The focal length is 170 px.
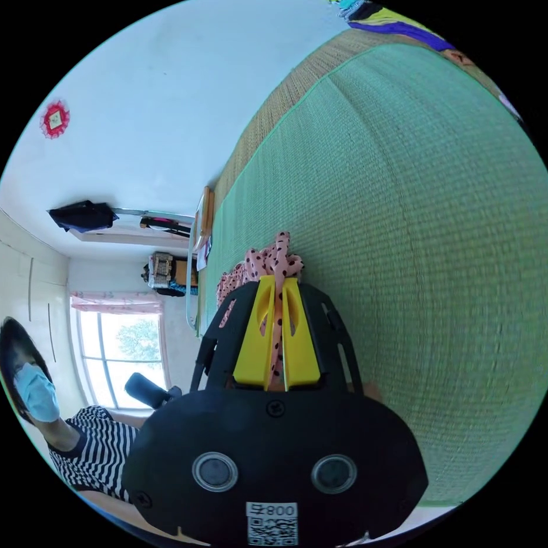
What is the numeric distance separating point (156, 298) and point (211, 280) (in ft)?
10.501

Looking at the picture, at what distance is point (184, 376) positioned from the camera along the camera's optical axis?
11.084 feet

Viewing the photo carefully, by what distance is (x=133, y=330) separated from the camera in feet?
9.760

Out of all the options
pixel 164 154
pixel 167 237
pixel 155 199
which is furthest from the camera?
pixel 167 237

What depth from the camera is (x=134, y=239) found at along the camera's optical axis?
7.207 ft

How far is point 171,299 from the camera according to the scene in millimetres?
3413

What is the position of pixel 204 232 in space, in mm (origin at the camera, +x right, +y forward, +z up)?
(-519, 1147, 307)

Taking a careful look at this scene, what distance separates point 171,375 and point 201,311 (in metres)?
3.548

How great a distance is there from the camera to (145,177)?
960 mm

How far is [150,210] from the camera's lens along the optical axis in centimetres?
143.5

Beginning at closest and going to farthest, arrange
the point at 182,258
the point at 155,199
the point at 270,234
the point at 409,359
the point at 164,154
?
1. the point at 409,359
2. the point at 270,234
3. the point at 164,154
4. the point at 155,199
5. the point at 182,258

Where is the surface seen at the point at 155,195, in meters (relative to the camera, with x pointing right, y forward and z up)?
(-1.104, 1.224, 0.740)

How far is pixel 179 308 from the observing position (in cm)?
349.5

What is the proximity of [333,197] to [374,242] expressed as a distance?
0.370ft

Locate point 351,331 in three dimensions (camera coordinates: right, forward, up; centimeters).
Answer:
(11.3, 21.5, -8.3)

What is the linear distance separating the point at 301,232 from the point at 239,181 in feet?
1.826

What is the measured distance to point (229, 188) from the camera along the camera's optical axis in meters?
0.853

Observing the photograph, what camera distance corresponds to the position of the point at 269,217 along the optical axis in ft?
1.449

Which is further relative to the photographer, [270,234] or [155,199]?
[155,199]

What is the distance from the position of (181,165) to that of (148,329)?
385.2 cm

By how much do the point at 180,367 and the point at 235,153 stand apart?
177.71 inches

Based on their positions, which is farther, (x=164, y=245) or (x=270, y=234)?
(x=164, y=245)
